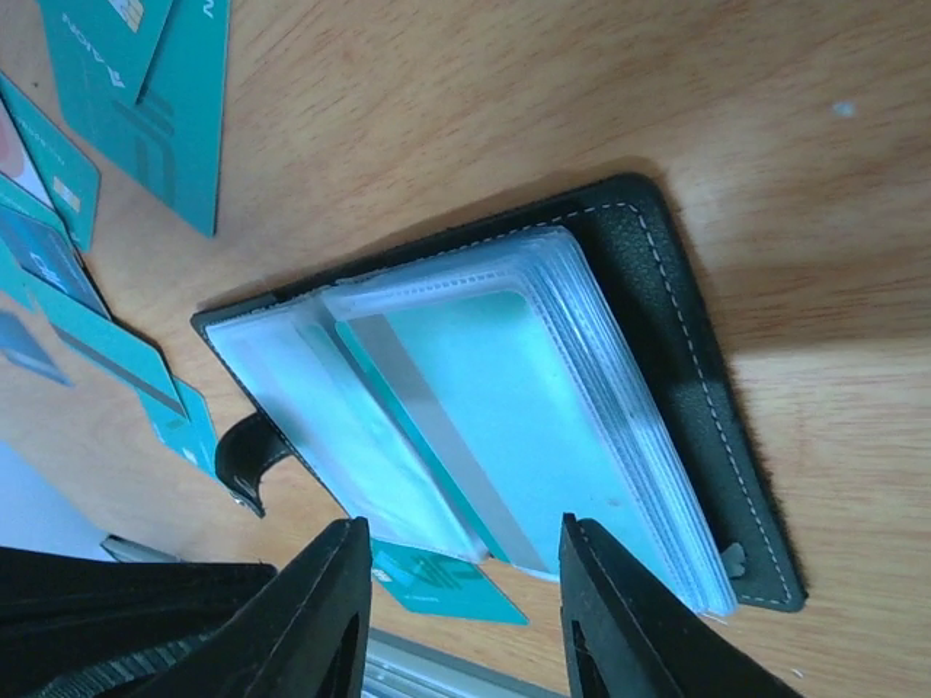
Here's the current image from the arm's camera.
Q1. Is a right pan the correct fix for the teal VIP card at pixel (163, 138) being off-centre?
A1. no

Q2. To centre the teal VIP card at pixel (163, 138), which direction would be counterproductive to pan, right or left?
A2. right

